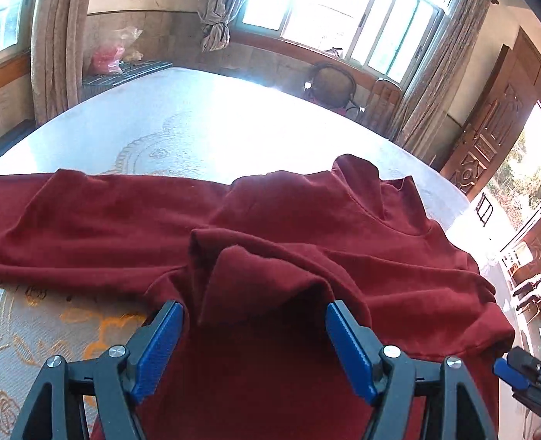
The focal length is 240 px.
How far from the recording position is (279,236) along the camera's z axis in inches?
7.72

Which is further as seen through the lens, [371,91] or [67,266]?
[371,91]

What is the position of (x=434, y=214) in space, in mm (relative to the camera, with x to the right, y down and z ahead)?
(311, -16, 377)

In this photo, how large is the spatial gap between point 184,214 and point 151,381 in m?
0.144

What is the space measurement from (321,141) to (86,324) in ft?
1.357

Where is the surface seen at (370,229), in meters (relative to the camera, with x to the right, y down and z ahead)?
(0.103, 0.009, 0.231)

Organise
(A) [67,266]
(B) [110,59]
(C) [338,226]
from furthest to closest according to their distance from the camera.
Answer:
1. (B) [110,59]
2. (C) [338,226]
3. (A) [67,266]

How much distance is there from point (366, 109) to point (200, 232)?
2733 mm

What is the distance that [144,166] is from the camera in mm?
229

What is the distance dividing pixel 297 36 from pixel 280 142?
8.437ft

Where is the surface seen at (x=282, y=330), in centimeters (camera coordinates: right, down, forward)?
(0.9, 6.9, 13.8)

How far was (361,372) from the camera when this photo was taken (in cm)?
6.6

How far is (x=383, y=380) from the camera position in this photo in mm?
59

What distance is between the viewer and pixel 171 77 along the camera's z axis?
46.9 cm

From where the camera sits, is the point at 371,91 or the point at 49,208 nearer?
the point at 49,208

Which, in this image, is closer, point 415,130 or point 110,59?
point 110,59

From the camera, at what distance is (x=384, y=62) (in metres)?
2.047

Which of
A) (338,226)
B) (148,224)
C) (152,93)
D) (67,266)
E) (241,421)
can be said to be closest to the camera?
(241,421)

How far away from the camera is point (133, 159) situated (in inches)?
9.14

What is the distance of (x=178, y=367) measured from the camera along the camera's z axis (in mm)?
109

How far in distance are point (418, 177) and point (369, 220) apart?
36.1 cm

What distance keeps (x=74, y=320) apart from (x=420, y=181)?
2.045 ft

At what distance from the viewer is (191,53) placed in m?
2.049
